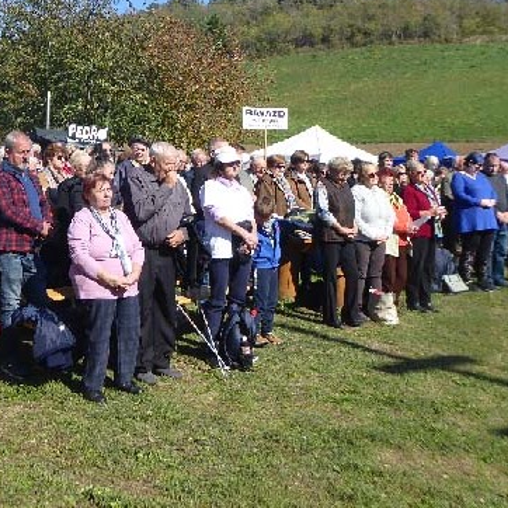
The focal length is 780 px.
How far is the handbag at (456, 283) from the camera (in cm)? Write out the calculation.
Edges: (442, 283), (466, 284)
Physical size ≈ 32.3 cm
Size in pixels = sqrt((466 - 442)^2 + (284 - 283)^2) = 24 px
Distance from the camera = focal length * physical size / size in pixels = 780 * 32.3 / 24 = 1049.7 cm
